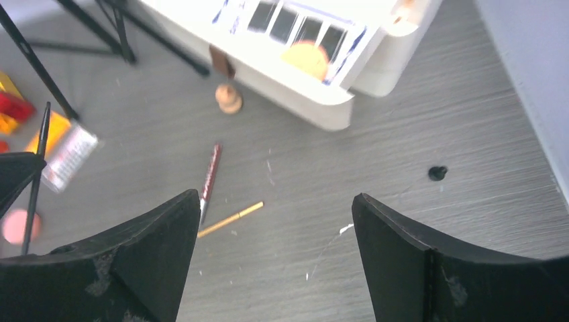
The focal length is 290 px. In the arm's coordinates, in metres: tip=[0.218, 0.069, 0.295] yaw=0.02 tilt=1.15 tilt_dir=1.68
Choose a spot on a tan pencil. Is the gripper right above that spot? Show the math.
Tan pencil: pixel (257, 206)
Going straight down, the gripper lands at: (314, 228)
Offset right in the image ≈ -0.084 m
Offset up in the image ≈ 0.033 m
Image right, in the arm's axes = (cos(yaw), sin(yaw)) = (cos(0.02), sin(0.02)) = (1.000, 0.020)
Image up, in the arm's axes = (-sin(yaw), cos(yaw)) = (-0.020, 1.000)
Move = offset right × image right + offset up × image up = -0.084 × (1.000, 0.020) + 0.033 × (-0.020, 1.000) = (-0.085, 0.031) m
New position = tip + move = (0.218, 0.069) + (-0.085, 0.031) = (0.133, 0.100) m
Length of the move = √((-0.085)² + 0.031²) = 0.090 m
Lined up (within 0.02 m)? 0.090 ≥ 0.02, so no
